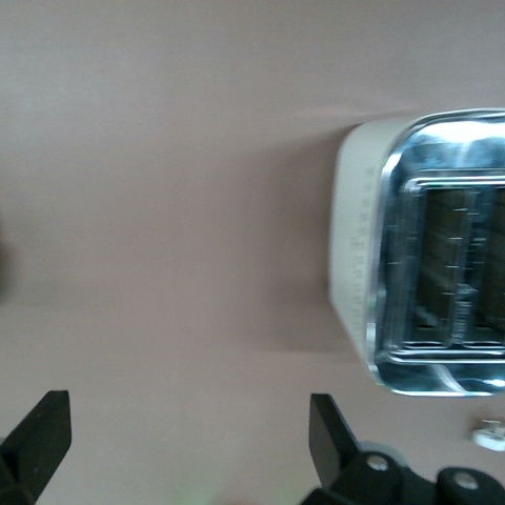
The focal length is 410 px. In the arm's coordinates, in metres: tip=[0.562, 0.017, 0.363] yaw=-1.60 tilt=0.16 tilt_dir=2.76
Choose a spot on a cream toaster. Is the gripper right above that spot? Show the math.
Cream toaster: at (448, 254)
Spot straight below the gripper: (224, 227)
Error right in the picture ≈ 0.198 m
Error up in the picture ≈ 0.008 m (measured parallel to the ground, though from here the point appears below the landing spot)
Picture right, in the arm's axes = (cos(yaw), sin(yaw)) = (cos(-1.60), sin(-1.60)) = (-0.029, -1.000)
Picture up, in the arm's axes = (-sin(yaw), cos(yaw)) = (1.000, -0.029)
Move = error right * picture right + error up * picture up = 0.198 * (-0.029, -1.000) + 0.008 * (1.000, -0.029) = (0.002, -0.198) m
New position = tip + move = (0.562, 0.017) + (0.002, -0.198) = (0.564, -0.181) m
Length of the move = sqrt(0.002^2 + (-0.198)^2) = 0.198 m
Lined up (within 0.02 m)? 0.198 >= 0.02, so no
